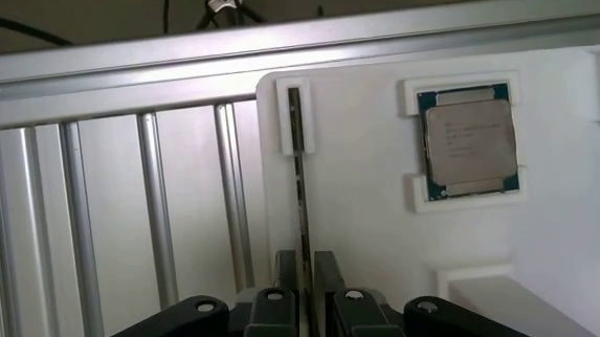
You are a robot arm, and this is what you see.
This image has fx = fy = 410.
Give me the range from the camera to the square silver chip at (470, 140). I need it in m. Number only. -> 0.195
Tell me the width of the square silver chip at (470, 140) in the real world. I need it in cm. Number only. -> 4.3
